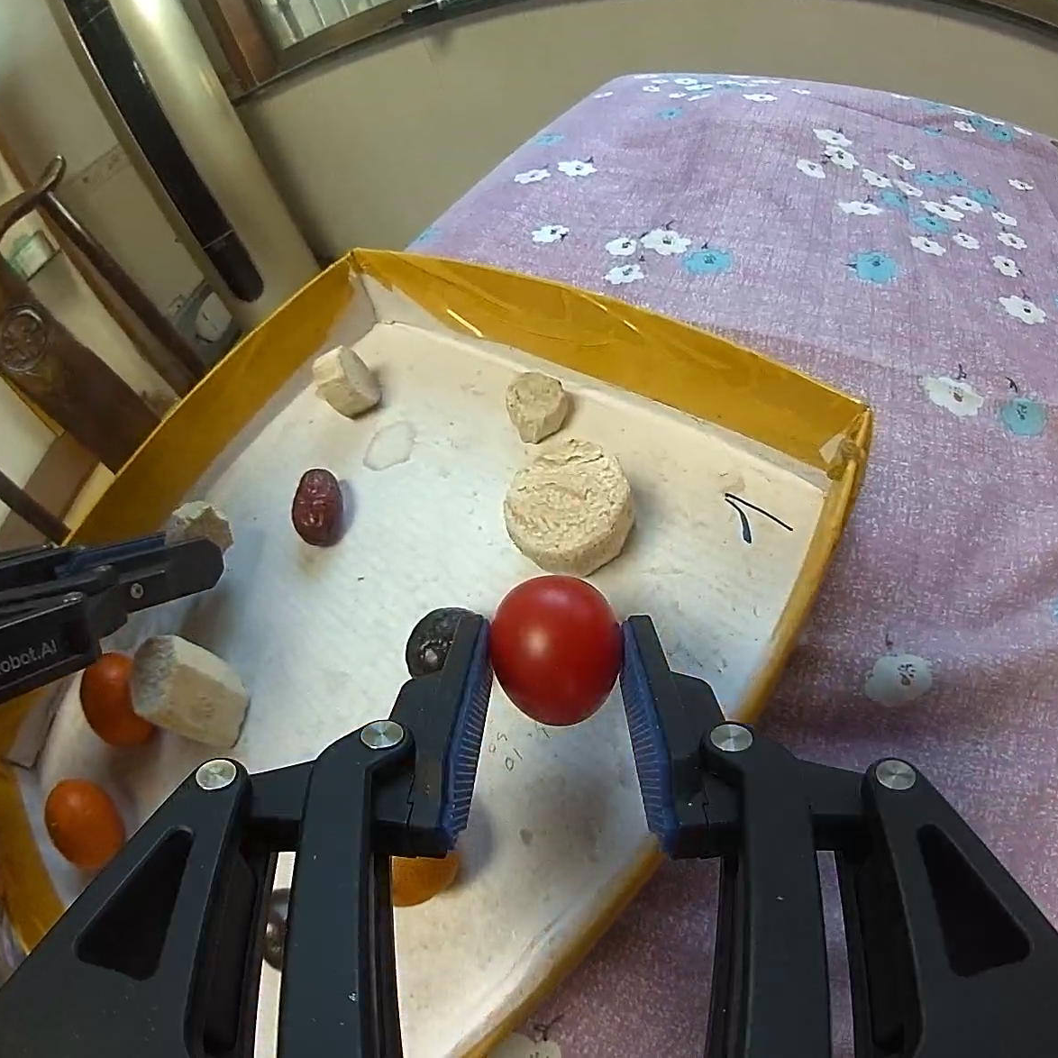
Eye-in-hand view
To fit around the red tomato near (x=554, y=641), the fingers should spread 2.6 cm.
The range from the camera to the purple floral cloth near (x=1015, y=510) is 13.7 cm.
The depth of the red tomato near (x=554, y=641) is 10.1 cm.
